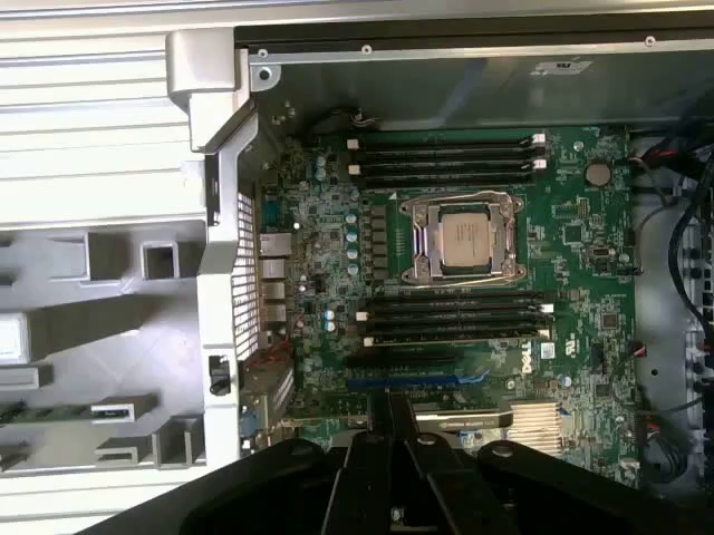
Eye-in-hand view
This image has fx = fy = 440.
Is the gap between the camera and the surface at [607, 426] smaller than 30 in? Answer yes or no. Yes.
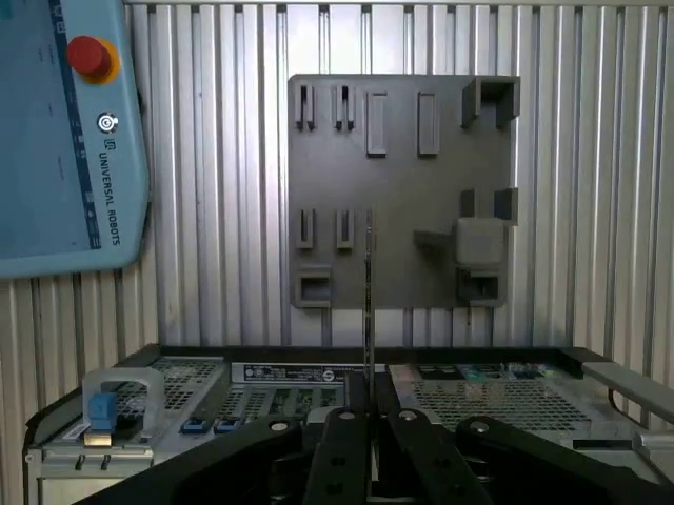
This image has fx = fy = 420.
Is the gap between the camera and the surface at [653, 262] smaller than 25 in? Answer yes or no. Yes.
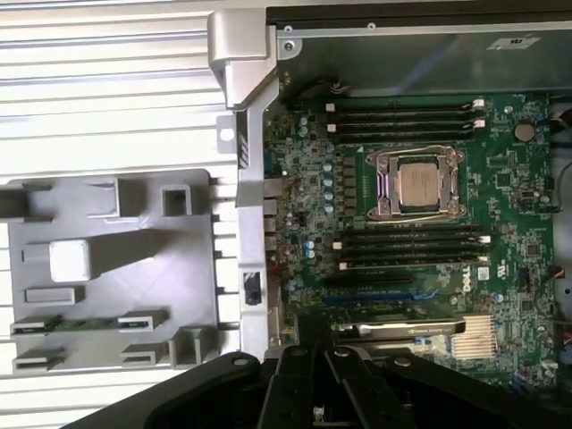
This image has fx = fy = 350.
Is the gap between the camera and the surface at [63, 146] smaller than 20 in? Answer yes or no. Yes.
